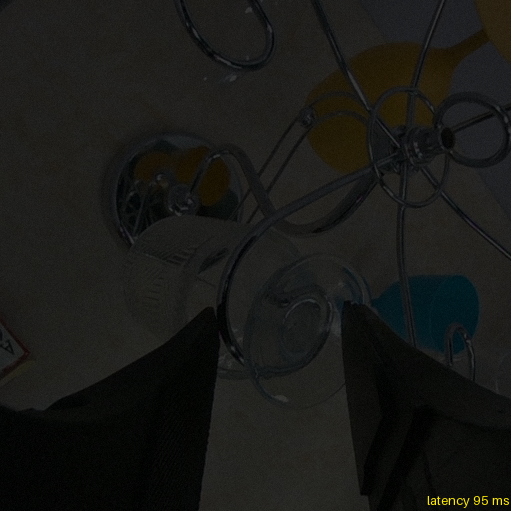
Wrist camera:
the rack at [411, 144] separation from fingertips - 105 mm.
